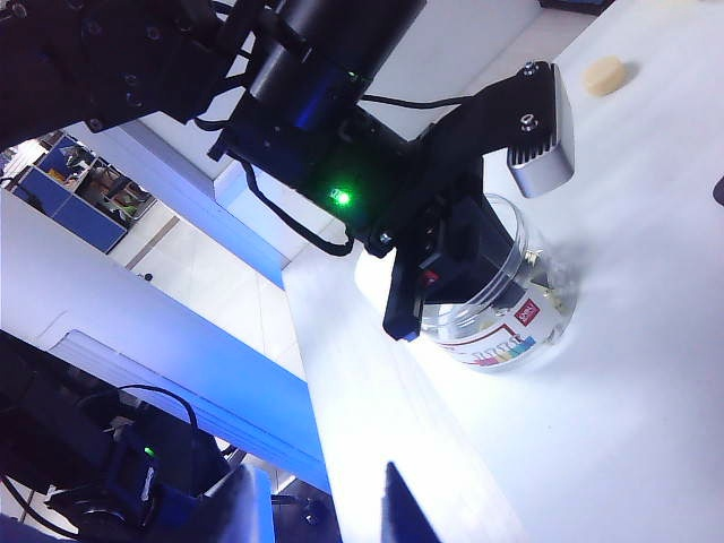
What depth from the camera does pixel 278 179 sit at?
0.264m

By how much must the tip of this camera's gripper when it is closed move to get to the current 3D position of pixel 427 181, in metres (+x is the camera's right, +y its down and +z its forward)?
(0.038, -0.081, 0.158)

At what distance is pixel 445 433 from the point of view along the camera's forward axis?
40.3 centimetres

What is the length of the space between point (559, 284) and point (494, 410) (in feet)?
0.283

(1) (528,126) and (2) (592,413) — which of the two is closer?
(1) (528,126)

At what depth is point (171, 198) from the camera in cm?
68.5

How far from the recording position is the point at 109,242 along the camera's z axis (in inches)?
195.39

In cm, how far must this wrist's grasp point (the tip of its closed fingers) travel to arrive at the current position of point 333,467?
39.7

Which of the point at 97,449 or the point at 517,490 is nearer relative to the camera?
the point at 517,490

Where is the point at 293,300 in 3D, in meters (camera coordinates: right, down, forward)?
(-0.103, 0.042, 0.706)

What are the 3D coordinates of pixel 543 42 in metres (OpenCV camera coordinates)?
(0.215, -0.280, 0.637)

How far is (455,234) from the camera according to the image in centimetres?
25.9

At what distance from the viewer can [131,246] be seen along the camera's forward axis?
503.5 centimetres

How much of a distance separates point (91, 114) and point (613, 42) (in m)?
0.421

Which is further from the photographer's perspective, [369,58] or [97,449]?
[97,449]

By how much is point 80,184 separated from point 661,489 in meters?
5.437

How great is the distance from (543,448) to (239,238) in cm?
55.2

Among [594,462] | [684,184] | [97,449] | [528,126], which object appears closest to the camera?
[528,126]

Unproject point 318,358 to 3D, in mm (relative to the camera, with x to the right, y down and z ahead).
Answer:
(-57, 100, 583)

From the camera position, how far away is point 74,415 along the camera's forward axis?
16.62 inches

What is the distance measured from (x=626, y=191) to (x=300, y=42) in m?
0.241

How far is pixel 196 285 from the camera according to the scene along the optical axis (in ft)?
11.119

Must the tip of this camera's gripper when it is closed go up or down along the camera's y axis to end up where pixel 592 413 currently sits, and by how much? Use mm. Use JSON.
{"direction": "down", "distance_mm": 39}

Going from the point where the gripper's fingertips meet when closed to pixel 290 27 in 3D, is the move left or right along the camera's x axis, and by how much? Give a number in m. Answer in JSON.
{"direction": "left", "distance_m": 0.024}

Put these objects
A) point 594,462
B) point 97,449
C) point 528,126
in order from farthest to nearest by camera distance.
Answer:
point 97,449, point 594,462, point 528,126

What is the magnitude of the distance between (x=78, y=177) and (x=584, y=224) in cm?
530.4

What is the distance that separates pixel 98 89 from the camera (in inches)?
9.01
